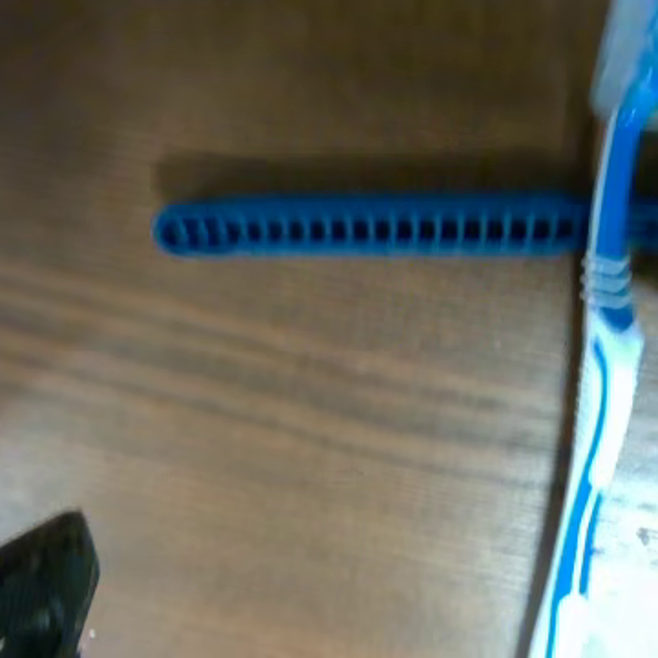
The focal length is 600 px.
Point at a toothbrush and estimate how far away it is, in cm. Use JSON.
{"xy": [613, 339], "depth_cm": 12.7}
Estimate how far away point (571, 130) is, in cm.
11.7
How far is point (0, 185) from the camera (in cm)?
13.9
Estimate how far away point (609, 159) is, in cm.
11.5
